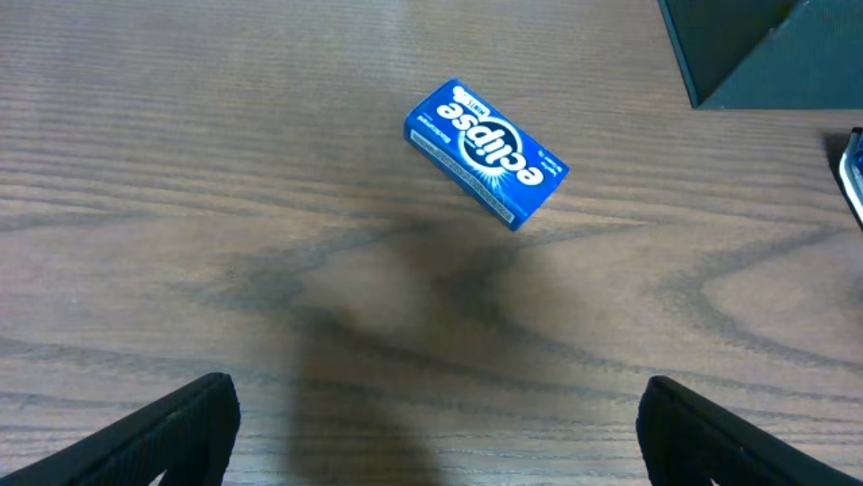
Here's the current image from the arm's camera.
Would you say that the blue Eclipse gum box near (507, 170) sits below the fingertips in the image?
No.
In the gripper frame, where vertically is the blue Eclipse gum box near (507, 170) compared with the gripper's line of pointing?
1.2cm up.
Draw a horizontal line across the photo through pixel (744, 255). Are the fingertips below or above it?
The fingertips appear below pixel (744, 255) in the photo.
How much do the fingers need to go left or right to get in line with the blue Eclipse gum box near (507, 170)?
Close to 3.5cm right.
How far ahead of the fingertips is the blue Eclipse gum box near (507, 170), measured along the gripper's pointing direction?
The blue Eclipse gum box near (507, 170) is 13.0cm ahead.
